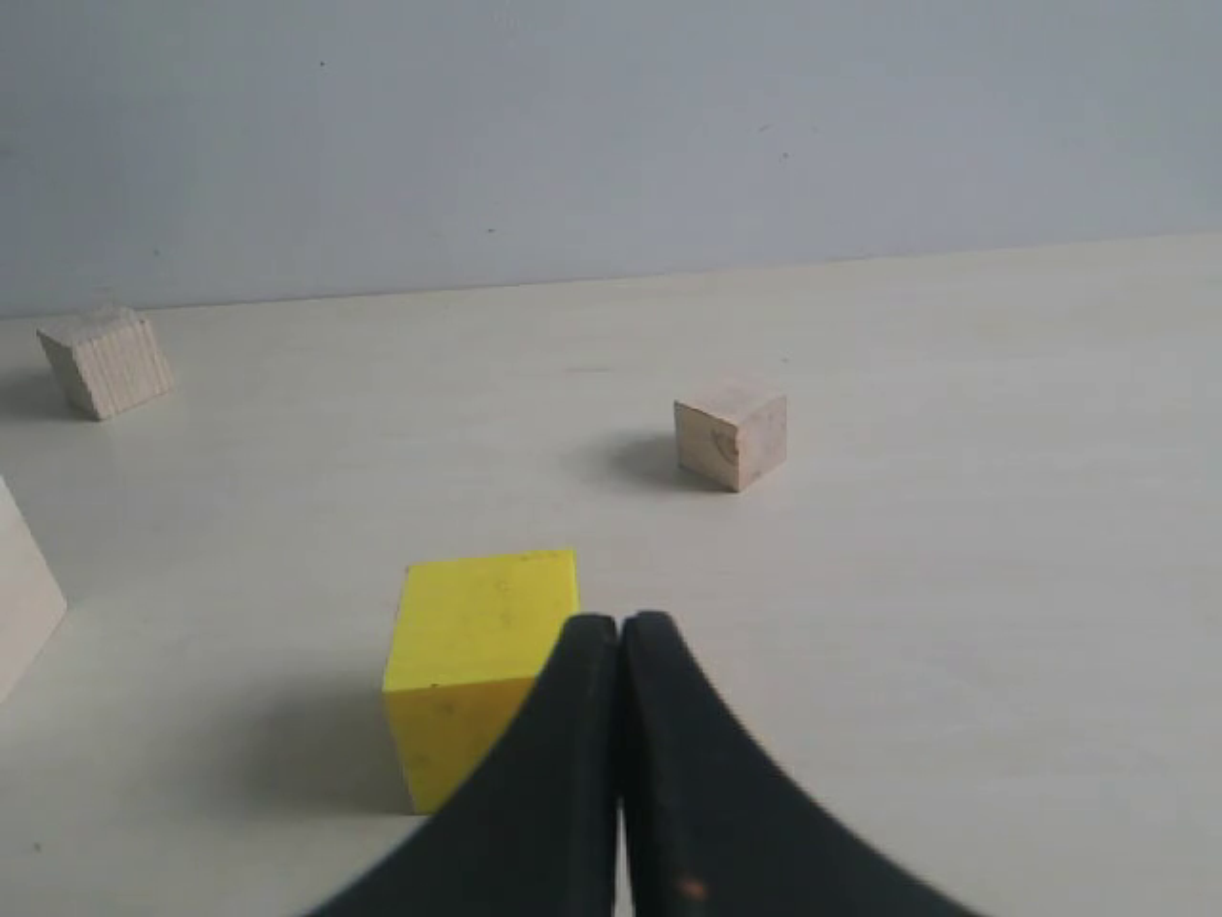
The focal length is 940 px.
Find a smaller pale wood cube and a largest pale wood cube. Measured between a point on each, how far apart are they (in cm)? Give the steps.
Smaller pale wood cube: at (728, 428), depth ≈ 43.9 cm
Largest pale wood cube: at (31, 600), depth ≈ 40.4 cm
Gap across the image ≈ 31.0 cm
Depth gap = 43.9 - 40.4 = 3.5 cm
Straight-line distance = √(gap across the image² + depth gap²) = √(31.0² + 3.5²) = 31.2 cm
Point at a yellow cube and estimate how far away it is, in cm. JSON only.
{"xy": [482, 619], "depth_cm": 31.1}
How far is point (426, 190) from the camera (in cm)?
66.5
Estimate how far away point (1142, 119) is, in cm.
61.8
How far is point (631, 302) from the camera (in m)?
0.652
